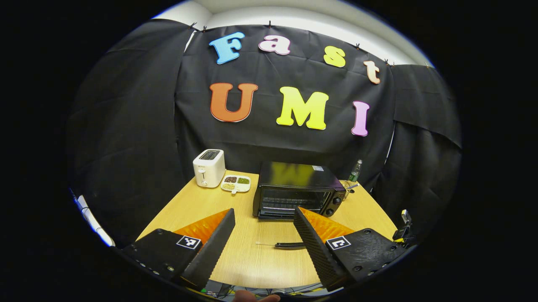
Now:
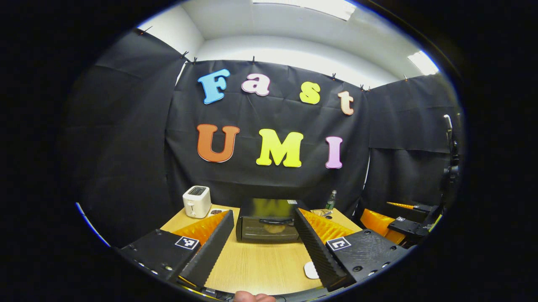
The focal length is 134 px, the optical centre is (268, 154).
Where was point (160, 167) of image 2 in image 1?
[170, 133]
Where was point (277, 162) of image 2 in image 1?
[300, 123]
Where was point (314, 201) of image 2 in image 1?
[337, 168]
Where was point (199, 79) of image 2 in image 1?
[211, 43]
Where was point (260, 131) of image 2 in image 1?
[281, 89]
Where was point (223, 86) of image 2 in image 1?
[238, 47]
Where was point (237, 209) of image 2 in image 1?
[255, 176]
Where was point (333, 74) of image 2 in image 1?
[357, 44]
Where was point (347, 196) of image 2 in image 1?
[369, 169]
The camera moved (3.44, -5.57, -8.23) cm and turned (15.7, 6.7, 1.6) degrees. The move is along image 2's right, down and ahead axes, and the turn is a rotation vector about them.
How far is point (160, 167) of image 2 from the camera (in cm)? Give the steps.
In image 1: (170, 133)
Lens distortion: too large to triangulate
Depth ≈ 68.2 cm
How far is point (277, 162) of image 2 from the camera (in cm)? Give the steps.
In image 1: (300, 123)
Lens distortion: small
Corrected for the turn = (300, 123) rotated by (-15.7, -6.7, -1.6) degrees = (283, 160)
Shift in x = 283 − 277 = 6 px, too small to triangulate
Depth ≈ 94.5 cm
